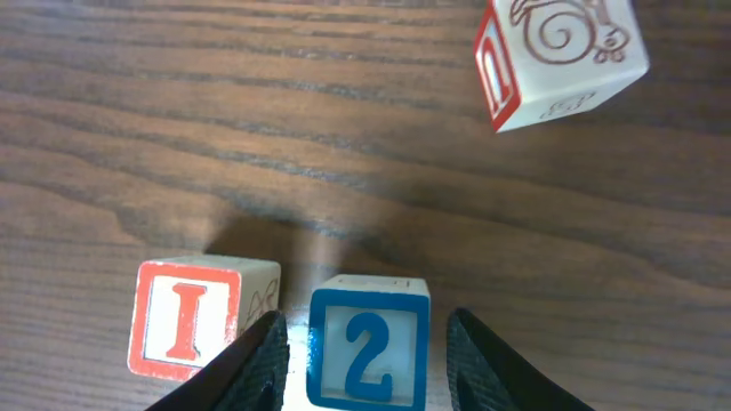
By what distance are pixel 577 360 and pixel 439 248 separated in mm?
53

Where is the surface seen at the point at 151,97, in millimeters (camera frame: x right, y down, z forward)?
(-79, -40, 138)

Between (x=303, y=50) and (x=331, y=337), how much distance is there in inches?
3.83

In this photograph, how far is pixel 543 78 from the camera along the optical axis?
0.090m

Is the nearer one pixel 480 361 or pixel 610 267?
pixel 480 361

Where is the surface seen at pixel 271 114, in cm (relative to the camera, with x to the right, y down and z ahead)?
(-3.2, -3.2, 13.1)

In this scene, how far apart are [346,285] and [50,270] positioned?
11.9 centimetres

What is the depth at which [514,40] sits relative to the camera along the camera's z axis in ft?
0.300

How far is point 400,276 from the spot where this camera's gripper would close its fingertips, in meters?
0.030

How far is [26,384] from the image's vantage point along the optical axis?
13.5 cm

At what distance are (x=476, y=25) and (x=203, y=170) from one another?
10.7 cm

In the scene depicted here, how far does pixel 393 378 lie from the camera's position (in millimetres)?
89

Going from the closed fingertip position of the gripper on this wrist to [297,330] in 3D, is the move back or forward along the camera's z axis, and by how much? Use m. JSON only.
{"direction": "forward", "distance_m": 0.028}

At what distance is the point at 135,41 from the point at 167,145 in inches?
1.75

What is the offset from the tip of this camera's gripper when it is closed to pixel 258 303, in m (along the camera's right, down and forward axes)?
(-0.030, -0.006, 0.013)

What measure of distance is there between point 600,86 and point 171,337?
127mm

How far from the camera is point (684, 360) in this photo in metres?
0.107

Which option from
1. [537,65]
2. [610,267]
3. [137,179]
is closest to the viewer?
[537,65]

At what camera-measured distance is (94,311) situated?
134mm

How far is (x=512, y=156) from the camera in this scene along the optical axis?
11.9 cm

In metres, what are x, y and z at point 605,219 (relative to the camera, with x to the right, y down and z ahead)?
(0.075, 0.005, 0.113)

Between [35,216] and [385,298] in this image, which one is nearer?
[385,298]

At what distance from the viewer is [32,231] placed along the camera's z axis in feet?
0.460

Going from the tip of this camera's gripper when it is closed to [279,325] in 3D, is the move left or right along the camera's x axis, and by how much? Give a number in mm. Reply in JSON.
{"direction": "left", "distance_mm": 20}

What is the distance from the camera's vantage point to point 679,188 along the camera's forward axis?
0.111 m

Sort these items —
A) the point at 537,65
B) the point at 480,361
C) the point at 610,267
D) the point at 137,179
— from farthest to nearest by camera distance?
the point at 137,179 > the point at 610,267 > the point at 537,65 > the point at 480,361

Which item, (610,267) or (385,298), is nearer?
(385,298)
